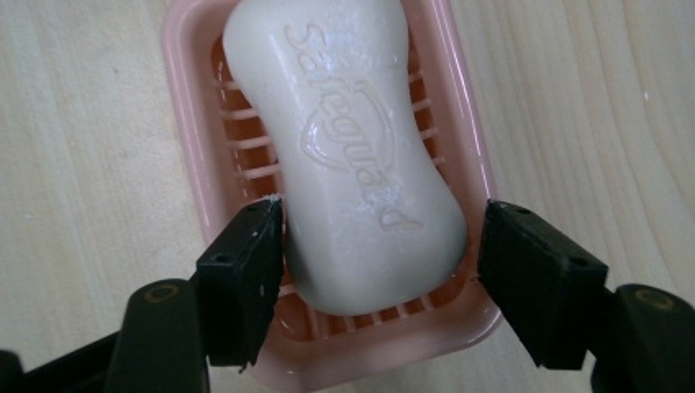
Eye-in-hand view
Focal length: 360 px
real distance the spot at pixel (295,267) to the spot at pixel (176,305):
3.0cm.
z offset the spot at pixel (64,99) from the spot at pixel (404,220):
3.2cm.
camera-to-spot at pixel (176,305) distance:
6.0cm.
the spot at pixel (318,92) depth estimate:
9.3cm.
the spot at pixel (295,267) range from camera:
8.5cm.
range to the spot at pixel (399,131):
9.5cm.
